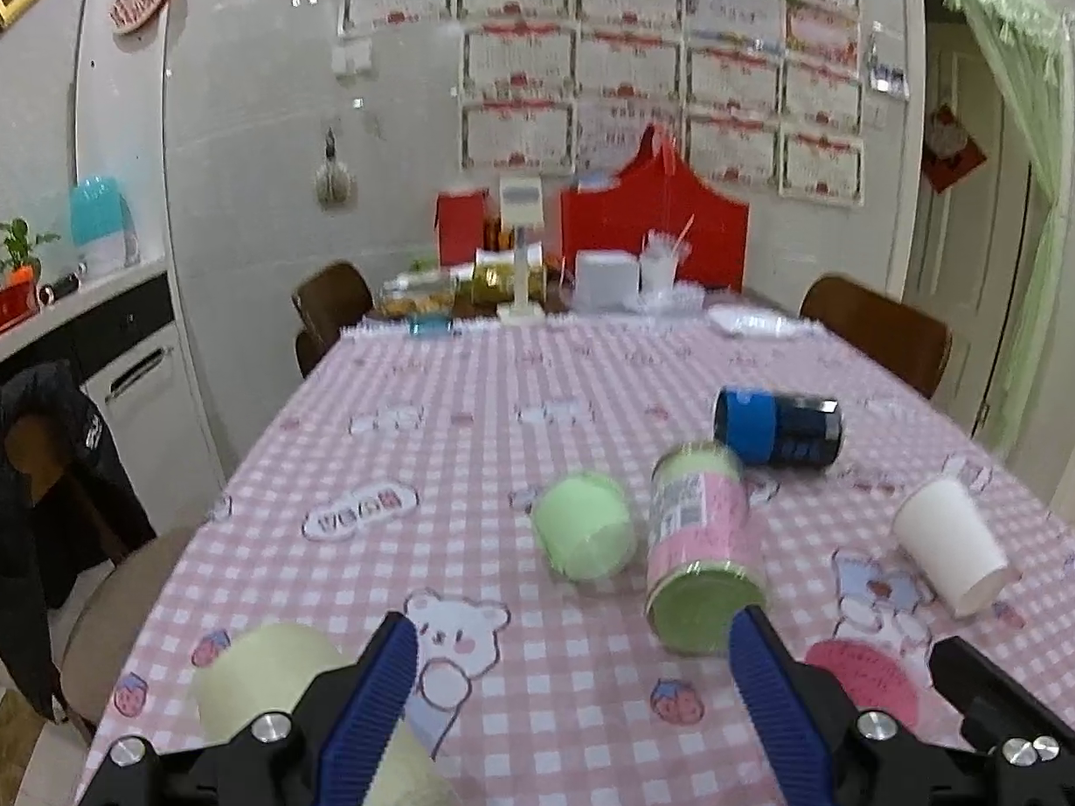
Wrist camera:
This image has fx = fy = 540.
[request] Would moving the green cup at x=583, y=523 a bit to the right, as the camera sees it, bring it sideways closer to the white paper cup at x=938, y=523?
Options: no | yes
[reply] yes
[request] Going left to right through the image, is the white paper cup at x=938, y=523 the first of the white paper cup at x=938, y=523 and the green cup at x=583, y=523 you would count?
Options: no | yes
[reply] no
